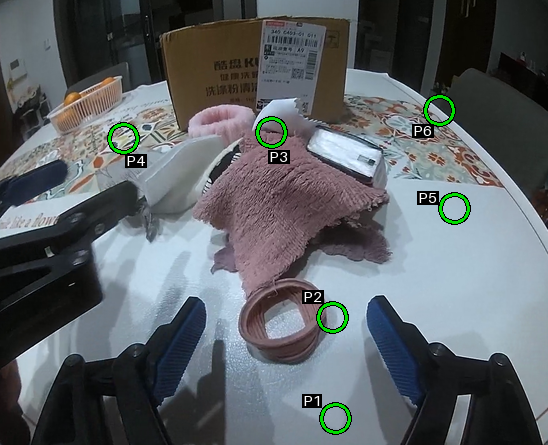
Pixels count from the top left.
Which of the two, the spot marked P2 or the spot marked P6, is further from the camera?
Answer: spot marked P6
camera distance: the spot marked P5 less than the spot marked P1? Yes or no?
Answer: No.
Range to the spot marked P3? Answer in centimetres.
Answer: 17.4
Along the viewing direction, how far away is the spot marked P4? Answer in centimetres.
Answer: 34.5
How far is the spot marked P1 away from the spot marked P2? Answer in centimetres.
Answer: 6.2
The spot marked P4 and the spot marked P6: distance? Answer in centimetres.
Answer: 59.8
